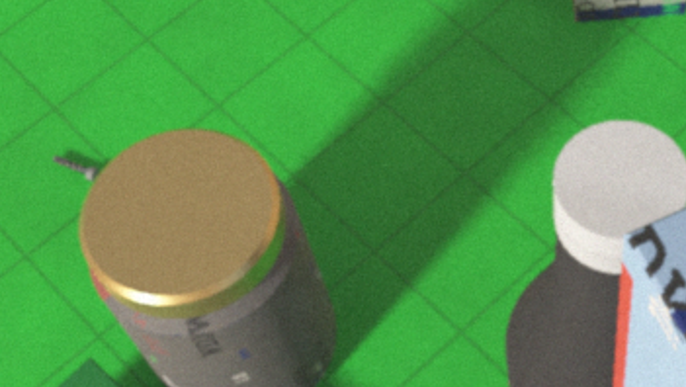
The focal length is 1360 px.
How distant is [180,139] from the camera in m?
0.46

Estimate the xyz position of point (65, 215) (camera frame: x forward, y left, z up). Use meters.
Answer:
(0.585, 0.115, -0.010)

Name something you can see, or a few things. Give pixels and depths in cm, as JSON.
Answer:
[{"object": "jar", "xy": [210, 272], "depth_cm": 43.6}]

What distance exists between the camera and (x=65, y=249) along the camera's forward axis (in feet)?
1.89

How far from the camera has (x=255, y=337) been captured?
463 mm

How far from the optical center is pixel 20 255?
579 millimetres

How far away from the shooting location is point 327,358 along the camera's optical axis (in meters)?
0.52

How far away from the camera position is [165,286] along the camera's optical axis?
1.431 feet

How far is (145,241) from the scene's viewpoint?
0.45 m

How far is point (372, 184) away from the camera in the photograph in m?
0.57
